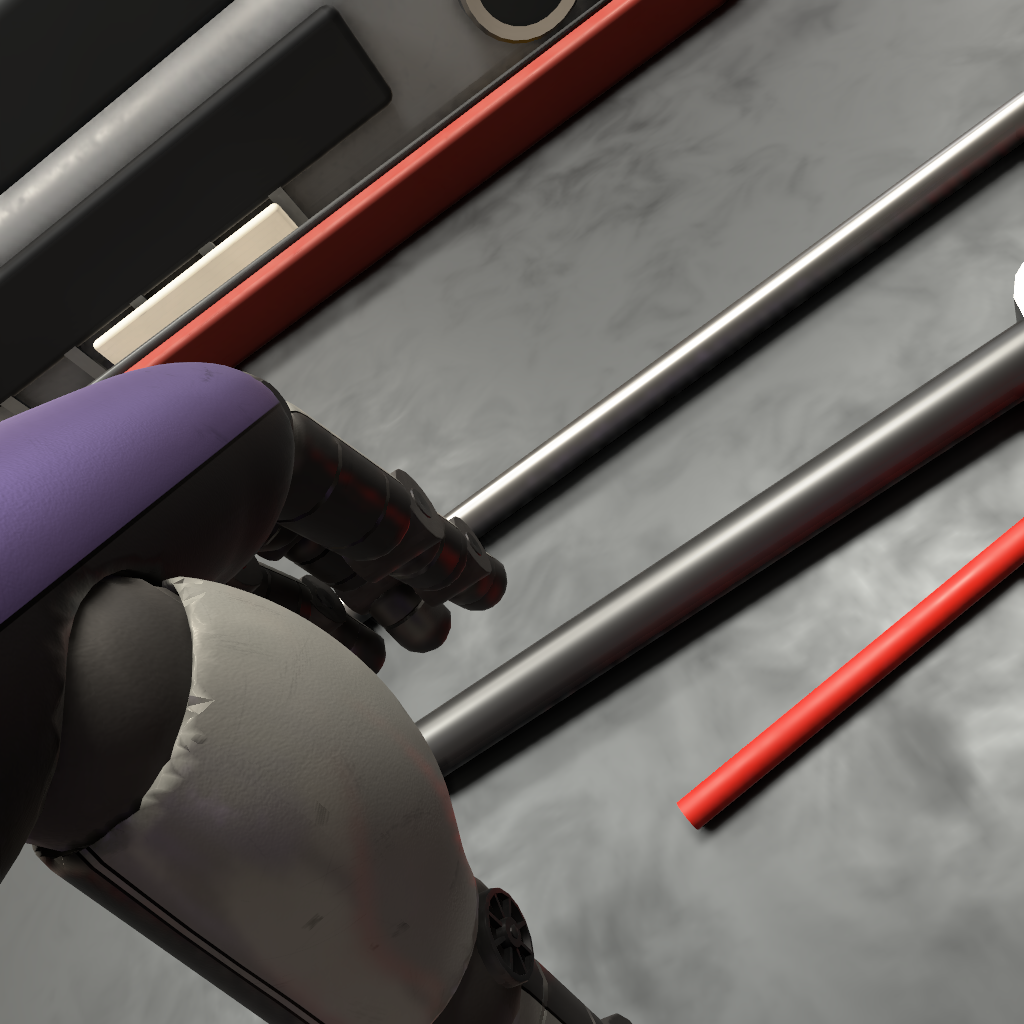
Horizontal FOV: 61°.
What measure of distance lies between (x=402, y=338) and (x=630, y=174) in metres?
0.25

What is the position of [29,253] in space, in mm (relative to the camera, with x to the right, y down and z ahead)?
(-1161, -622, 2107)

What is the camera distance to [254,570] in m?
0.31

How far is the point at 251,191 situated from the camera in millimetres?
2159

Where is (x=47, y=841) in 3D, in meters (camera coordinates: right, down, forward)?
(-0.063, 0.045, 0.119)

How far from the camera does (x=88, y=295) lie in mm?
2208

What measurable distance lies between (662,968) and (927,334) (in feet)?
1.25

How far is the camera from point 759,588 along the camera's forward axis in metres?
0.49

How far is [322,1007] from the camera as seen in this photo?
136mm

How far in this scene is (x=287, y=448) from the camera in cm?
19.5

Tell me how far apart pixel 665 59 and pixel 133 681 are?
0.87 meters

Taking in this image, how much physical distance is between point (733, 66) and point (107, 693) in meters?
0.81

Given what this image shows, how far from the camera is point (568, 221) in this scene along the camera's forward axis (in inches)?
30.30

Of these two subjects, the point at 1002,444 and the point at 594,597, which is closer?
the point at 1002,444

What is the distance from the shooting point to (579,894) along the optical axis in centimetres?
44.7

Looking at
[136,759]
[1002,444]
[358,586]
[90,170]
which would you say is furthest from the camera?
[90,170]

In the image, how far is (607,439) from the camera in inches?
23.17

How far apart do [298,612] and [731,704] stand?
0.806ft

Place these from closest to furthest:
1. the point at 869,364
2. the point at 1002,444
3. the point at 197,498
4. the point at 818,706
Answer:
the point at 197,498
the point at 818,706
the point at 1002,444
the point at 869,364

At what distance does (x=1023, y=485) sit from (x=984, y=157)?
0.776 ft

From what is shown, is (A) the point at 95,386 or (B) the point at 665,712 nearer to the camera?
(A) the point at 95,386

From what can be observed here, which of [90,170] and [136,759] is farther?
[90,170]

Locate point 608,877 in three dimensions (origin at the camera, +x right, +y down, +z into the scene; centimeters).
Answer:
(4.9, 18.5, 44.4)
